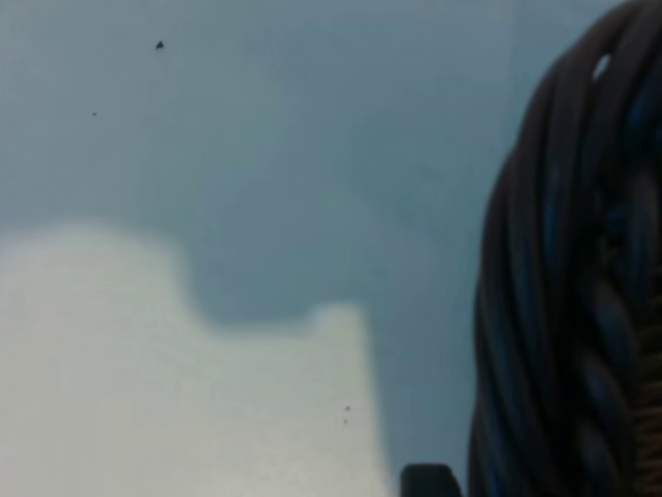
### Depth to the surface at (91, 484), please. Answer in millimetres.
143 mm.

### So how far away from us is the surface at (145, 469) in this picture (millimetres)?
143 mm.

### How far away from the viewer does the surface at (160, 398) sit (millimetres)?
142 mm.

